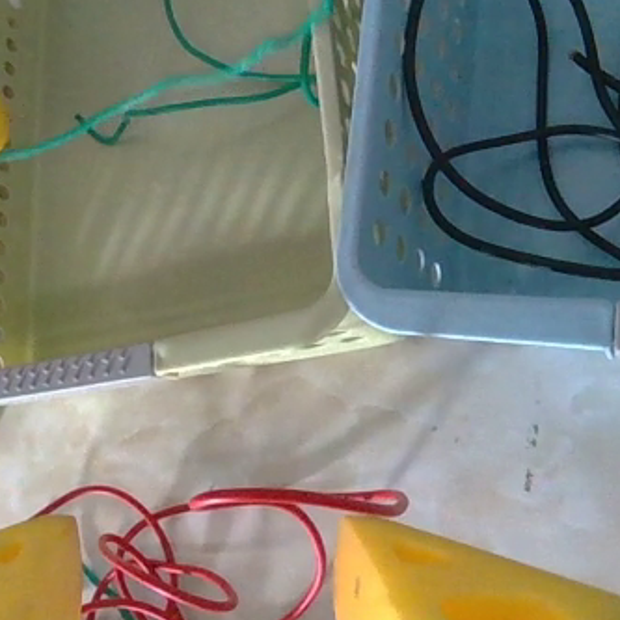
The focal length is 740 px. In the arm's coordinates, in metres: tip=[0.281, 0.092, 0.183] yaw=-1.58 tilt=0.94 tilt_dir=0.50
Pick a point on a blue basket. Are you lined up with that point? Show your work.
Blue basket: pixel (408, 295)
Going straight down, the gripper lands at: (509, 536)
Error right in the image: about 0.001 m
Error up in the image: about 0.057 m
Image right, in the arm's axes = (cos(yaw), sin(yaw)) = (cos(-1.58), sin(-1.58)) = (-0.009, -1.000)
Image up, in the arm's axes = (-sin(yaw), cos(yaw)) = (1.000, -0.009)
Move = error right * image right + error up * image up = 0.001 * (-0.009, -1.000) + 0.057 * (1.000, -0.009) = (0.057, -0.002) m
Target = tip + move = (0.281, 0.092) + (0.057, -0.002) = (0.338, 0.090) m
Distance to move = sqrt(0.057^2 + (-0.002)^2) = 0.057 m
Lined up (within 0.02 m)? 0.057 >= 0.02, so no
